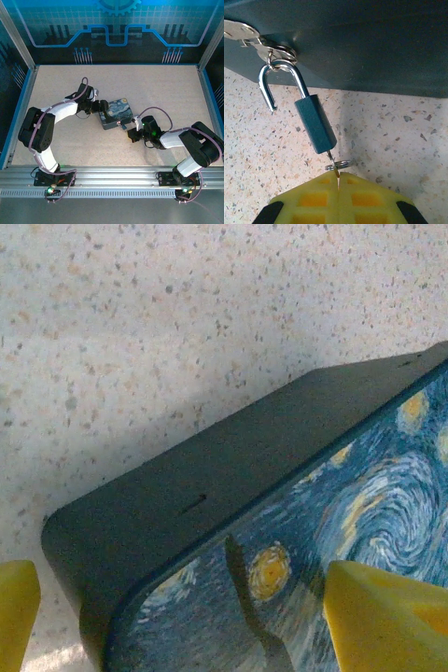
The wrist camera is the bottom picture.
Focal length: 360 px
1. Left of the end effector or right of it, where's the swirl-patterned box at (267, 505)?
Confirmed: right.
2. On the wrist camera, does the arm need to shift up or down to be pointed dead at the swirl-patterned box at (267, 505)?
Up, as the camera sees it.
